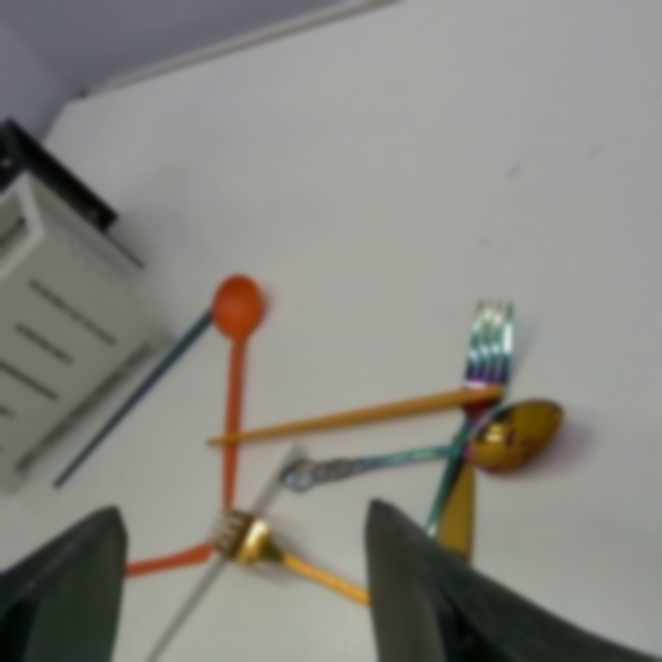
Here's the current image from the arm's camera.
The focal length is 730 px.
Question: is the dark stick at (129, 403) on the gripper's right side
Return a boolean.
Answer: False

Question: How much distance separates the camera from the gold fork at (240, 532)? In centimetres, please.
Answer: About 40 cm.

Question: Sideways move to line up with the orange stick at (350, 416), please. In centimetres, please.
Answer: Right by 5 cm.

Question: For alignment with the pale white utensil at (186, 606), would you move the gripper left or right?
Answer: Left.

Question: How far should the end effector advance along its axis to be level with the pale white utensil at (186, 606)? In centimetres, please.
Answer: About 11 cm.

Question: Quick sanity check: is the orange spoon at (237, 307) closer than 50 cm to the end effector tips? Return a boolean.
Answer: True

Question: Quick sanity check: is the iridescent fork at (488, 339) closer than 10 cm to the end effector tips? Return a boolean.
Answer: False

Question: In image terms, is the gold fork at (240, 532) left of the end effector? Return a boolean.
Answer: True

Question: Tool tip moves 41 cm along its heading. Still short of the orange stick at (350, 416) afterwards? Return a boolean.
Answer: False

